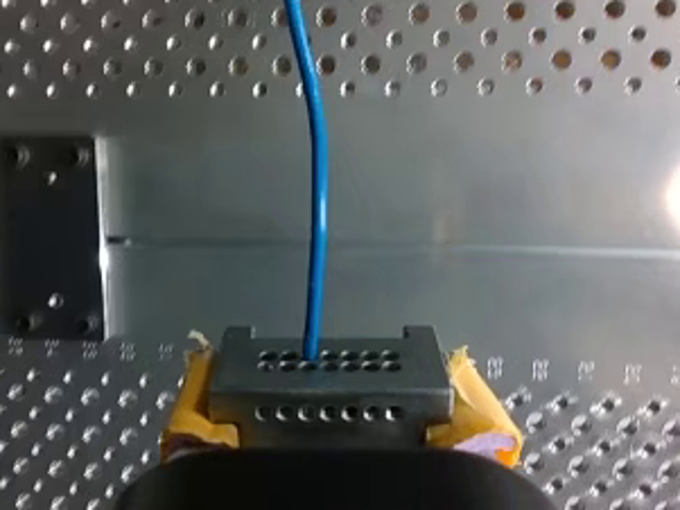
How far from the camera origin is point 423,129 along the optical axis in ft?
1.005

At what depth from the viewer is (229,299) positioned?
0.327 metres

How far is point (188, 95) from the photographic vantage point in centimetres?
31.6

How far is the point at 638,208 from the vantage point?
0.987 ft

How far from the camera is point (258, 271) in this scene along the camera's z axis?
0.324 metres

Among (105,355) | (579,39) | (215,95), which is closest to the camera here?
(579,39)

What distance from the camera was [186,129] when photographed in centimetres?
31.8

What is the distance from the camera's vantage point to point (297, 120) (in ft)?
1.021

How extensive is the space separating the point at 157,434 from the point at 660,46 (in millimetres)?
292

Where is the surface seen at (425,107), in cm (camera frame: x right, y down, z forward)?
(3.8, -6.5, 30.5)

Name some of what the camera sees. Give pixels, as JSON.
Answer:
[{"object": "blue cable", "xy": [319, 183]}]

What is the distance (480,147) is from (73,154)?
0.188 m

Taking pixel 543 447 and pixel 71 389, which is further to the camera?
pixel 71 389

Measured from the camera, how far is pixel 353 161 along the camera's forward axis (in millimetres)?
312

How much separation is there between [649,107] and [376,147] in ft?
0.379

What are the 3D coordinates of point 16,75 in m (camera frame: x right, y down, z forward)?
(-0.153, -0.085, 0.323)

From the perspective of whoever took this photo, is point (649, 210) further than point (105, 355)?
No

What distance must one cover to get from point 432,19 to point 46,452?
0.938 feet
